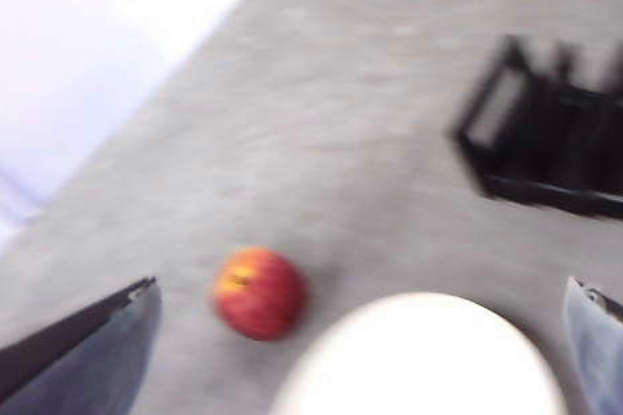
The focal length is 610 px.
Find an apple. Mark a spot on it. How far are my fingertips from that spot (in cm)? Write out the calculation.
Where the fingertips would meet: at (374, 293), depth ≈ 13.4 cm
Apple: at (258, 292), depth ≈ 47.7 cm
Forward = object depth - fingertip depth = 47.7 - 13.4 = 34.3 cm
Right of the fingertips ≈ -9.1 cm
Down from the fingertips ≈ 6.6 cm
Distance = √(forward² + right² + down²) = √(34.3² + (-9.1)² + 6.6²) = 36.1 cm
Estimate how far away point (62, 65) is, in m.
1.063
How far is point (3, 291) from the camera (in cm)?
77.1
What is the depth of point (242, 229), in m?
0.636
